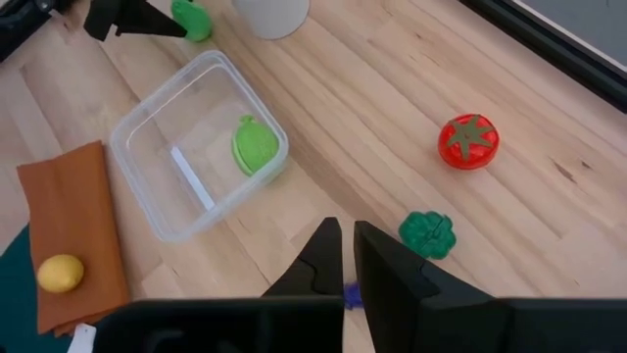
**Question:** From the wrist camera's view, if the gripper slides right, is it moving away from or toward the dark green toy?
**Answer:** Toward.

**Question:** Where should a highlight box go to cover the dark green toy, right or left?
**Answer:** Right.

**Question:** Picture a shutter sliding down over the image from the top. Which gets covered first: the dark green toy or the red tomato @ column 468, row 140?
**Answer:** The red tomato.

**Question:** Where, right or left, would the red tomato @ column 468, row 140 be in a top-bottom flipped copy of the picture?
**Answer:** Right.

